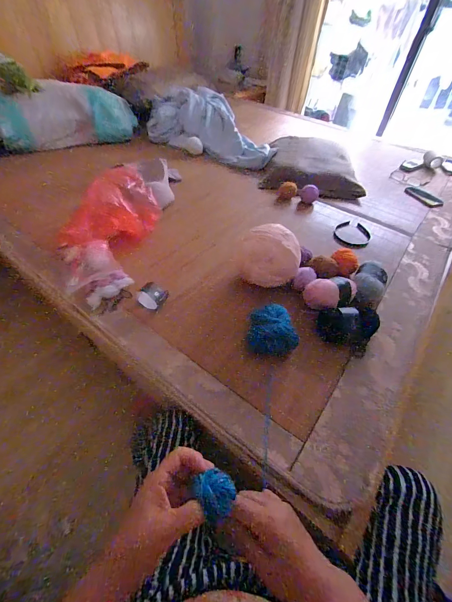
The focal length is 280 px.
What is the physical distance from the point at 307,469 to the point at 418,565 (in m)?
0.186

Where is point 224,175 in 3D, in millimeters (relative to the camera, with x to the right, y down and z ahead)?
(-7, -515, 1162)

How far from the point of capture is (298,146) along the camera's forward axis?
1.184 meters

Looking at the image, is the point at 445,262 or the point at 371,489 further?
the point at 445,262

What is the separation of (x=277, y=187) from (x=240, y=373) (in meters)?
0.794

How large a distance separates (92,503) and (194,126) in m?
1.420

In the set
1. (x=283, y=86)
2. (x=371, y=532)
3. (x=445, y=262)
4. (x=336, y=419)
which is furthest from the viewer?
(x=283, y=86)

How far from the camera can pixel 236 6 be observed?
1819mm

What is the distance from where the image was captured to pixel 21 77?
1085mm

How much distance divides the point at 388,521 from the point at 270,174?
3.577 feet

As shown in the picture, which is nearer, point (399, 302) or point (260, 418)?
point (260, 418)

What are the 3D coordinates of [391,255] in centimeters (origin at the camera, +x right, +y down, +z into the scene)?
(49.0, -13.4, 84.2)

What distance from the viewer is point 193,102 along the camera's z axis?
4.367ft

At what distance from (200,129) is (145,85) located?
0.616 meters

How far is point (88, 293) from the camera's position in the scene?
657mm

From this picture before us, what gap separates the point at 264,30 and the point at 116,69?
1099mm

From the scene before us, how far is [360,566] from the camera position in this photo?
1.368 feet

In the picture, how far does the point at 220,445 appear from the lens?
0.521m

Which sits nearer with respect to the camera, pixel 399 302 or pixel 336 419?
pixel 336 419

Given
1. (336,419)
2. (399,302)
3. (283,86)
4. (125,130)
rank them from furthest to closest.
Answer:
(283,86)
(125,130)
(399,302)
(336,419)

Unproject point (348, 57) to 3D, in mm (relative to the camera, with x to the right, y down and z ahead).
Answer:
(927, -1844, 2151)

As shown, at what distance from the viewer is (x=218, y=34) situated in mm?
1908

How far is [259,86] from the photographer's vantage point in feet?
6.755
